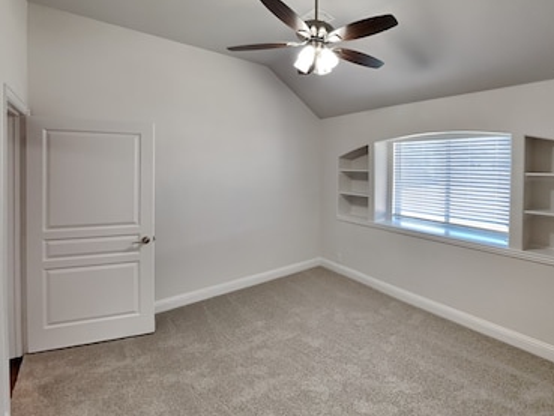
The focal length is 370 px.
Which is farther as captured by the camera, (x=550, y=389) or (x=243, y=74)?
(x=243, y=74)

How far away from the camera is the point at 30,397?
283cm

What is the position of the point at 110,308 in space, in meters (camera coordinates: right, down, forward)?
(-1.42, 0.90, 3.65)

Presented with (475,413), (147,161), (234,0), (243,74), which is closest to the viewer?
(475,413)

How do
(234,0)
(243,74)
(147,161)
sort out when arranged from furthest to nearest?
(243,74)
(147,161)
(234,0)

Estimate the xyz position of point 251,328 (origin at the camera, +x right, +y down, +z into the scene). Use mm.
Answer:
(-202, 1155, 3643)

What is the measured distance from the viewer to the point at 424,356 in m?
2.86

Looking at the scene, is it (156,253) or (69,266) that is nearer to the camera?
(69,266)

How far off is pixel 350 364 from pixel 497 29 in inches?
109

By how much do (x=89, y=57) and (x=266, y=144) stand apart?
2018mm

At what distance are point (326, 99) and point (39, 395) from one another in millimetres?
3965

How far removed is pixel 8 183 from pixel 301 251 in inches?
130

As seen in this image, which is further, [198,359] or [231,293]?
[231,293]

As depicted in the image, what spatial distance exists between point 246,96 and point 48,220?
94.4 inches

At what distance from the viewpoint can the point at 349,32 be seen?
2.19 metres

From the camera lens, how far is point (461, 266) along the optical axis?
3.38 meters

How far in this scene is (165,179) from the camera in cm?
421

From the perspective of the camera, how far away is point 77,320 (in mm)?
3569

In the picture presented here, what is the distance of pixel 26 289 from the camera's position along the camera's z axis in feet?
11.4

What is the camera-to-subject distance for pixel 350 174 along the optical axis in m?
5.25

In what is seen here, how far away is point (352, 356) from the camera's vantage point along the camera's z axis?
2.96 metres

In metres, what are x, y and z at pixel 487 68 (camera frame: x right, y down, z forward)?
(1.76, -1.17, 2.77)

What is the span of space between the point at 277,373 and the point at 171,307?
1.81 m
